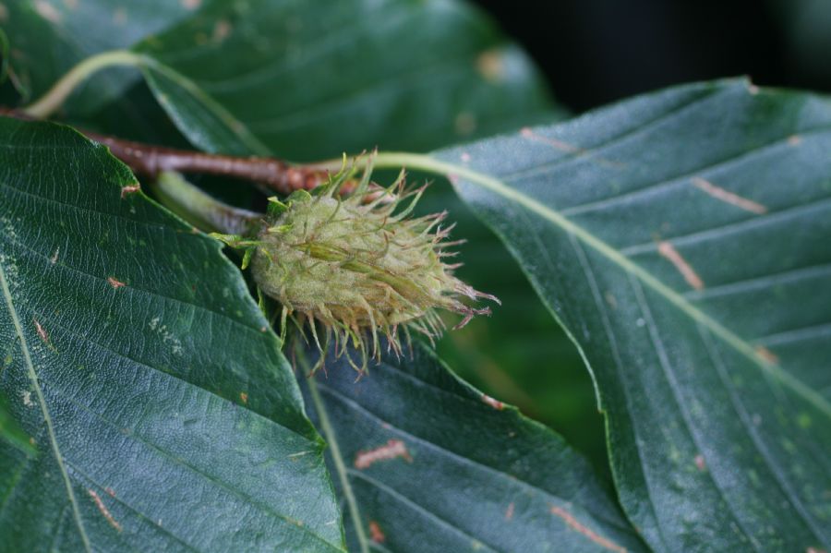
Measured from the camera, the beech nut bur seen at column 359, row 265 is 12.3 cm away.
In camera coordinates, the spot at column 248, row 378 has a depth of 11.9 cm.
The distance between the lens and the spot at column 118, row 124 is 16.6 cm.
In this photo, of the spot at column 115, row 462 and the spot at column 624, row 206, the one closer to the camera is the spot at column 115, row 462.
